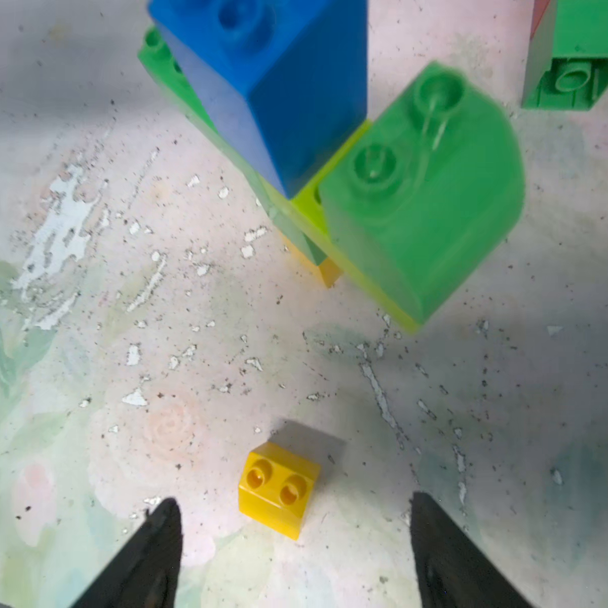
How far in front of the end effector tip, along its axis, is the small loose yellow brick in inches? 1.6 inches.
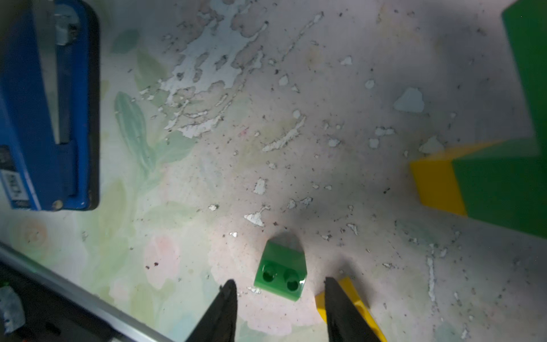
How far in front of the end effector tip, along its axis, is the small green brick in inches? 0.9 inches.
